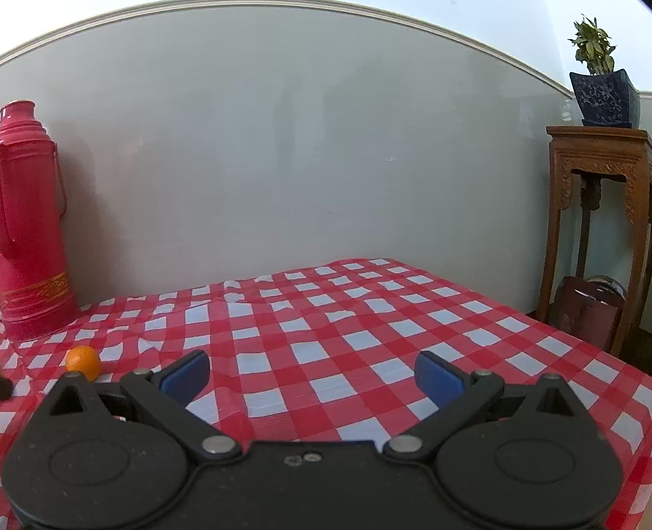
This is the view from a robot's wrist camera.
Prompt: Pixel (225, 63) is how far from the camera?
Response: 46.1 cm

Prompt: Tell me how far into the scene pixel (433, 141) sits, measured from the camera.
Response: 63.7 cm

Prompt: Is distance camera to pixel (368, 181) smaller than 100 cm?
Response: yes

Prompt: how far away is pixel (450, 240) from the camera in this shot
Response: 70.4 cm

